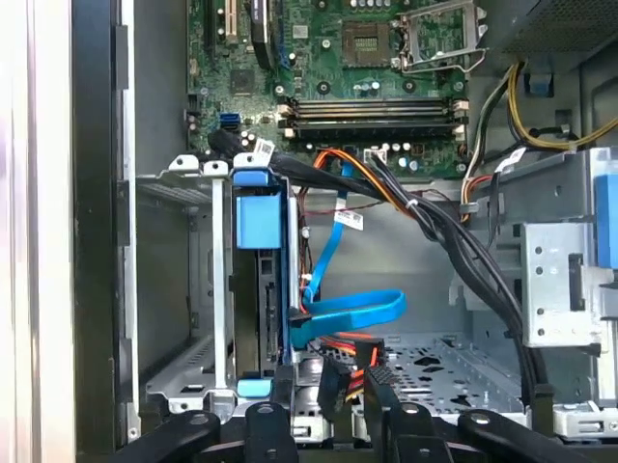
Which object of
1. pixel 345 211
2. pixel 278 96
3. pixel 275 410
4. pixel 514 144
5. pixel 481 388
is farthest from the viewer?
pixel 514 144

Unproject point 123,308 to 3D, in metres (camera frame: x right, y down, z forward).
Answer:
(-0.088, 0.034, 0.183)

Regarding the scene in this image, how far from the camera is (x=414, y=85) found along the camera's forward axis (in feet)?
1.097

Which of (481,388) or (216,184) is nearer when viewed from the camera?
(216,184)

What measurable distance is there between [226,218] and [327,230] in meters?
0.156

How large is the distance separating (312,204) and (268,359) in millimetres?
175

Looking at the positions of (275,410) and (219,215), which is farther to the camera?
(219,215)

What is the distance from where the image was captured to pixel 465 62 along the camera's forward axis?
32.1 centimetres

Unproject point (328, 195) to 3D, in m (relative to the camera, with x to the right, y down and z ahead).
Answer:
(0.019, -0.037, 0.341)

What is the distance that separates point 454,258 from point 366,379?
0.395 feet

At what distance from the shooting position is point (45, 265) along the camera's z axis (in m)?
0.354

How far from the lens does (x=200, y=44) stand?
0.337 metres

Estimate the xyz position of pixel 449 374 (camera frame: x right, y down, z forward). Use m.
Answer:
(0.100, 0.097, 0.267)

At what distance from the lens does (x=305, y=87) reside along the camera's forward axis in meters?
0.336

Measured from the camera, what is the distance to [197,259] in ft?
1.143

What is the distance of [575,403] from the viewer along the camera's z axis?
0.649ft

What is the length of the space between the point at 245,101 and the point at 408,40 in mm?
151

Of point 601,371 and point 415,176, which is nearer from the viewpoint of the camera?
point 601,371

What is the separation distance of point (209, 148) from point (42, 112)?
0.560 ft

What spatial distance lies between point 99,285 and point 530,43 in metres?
0.340

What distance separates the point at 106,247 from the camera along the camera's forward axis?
17.7cm

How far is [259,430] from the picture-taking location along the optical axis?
0.346 feet

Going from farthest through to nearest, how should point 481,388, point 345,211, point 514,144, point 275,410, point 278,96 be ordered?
1. point 514,144
2. point 278,96
3. point 345,211
4. point 481,388
5. point 275,410
